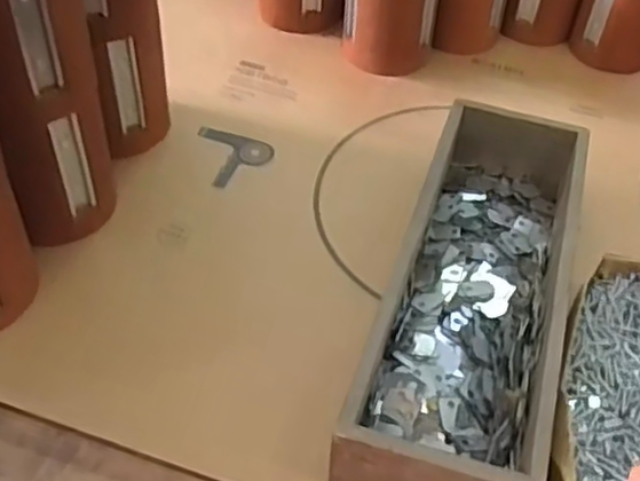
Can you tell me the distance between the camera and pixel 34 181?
1.473 ft

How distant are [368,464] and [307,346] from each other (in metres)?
0.12

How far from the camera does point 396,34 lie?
603mm

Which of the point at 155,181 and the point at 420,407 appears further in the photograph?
the point at 155,181

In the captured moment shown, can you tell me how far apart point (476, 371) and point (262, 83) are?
33.1 cm

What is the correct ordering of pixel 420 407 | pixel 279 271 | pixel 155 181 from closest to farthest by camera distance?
1. pixel 420 407
2. pixel 279 271
3. pixel 155 181

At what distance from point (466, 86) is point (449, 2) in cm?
7.4

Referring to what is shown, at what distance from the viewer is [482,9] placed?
2.055 feet

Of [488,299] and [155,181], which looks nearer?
[488,299]

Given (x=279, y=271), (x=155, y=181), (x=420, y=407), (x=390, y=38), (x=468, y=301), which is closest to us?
(x=420, y=407)

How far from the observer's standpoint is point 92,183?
48.6cm

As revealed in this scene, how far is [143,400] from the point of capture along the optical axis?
1.436ft

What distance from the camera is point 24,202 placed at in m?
0.45

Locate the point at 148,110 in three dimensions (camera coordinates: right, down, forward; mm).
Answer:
(-127, -97, 550)

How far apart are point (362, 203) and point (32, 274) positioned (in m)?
0.22

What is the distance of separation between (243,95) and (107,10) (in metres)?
0.16

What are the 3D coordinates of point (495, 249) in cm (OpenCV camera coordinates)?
(11.8, 0.6, 48.1)

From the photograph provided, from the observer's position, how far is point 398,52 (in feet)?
2.02

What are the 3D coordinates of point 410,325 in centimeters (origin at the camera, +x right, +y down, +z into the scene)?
(5.4, 5.1, 43.2)

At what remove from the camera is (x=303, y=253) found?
0.50m

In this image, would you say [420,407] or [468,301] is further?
[468,301]

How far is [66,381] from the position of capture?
0.45 metres

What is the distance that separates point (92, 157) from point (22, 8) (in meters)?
0.12
